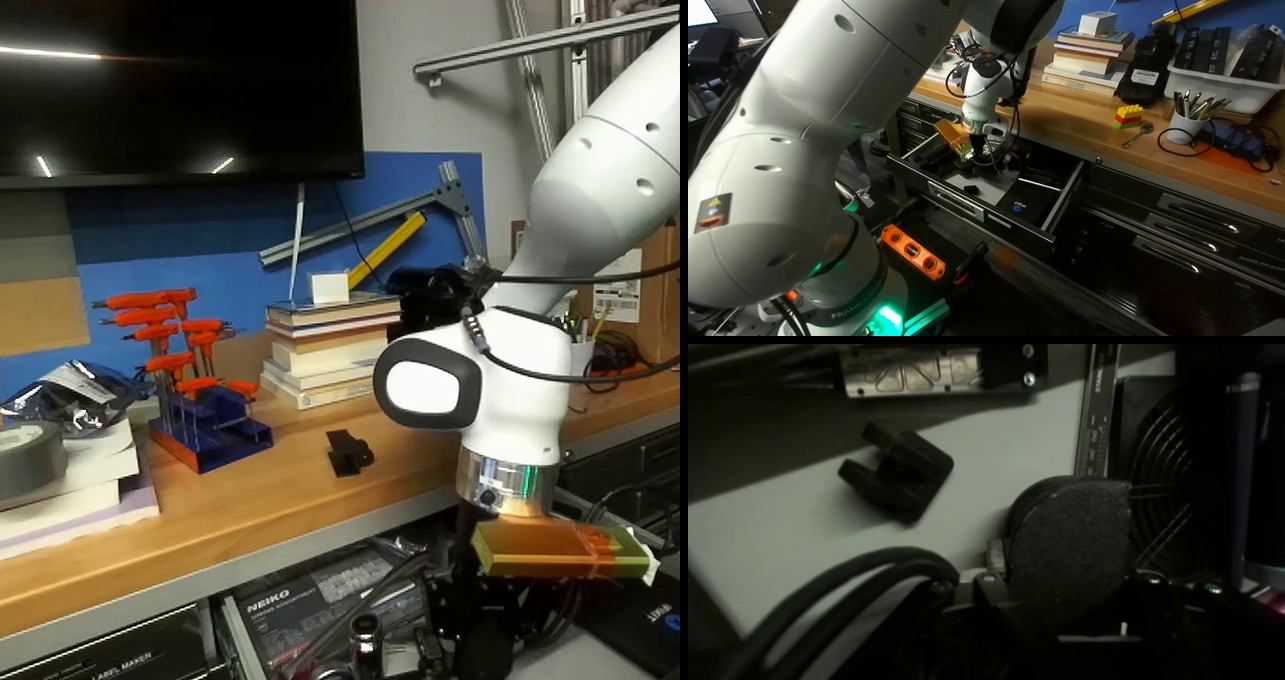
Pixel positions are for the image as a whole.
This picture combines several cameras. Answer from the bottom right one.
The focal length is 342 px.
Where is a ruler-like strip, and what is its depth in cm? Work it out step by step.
Position in the image: (1098, 410)
Endpoints: (1082, 408), (1112, 411)
Size in the image = √((1112 − 1082)² + (411 − 408)²) = 30 px
Physical size ≈ 1.7 cm
Depth = focal length × physical size / size in the image = 342 × 1.7 / 30 = 19.4 cm
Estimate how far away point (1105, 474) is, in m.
0.194
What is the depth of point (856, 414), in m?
0.163
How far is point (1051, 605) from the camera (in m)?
0.136
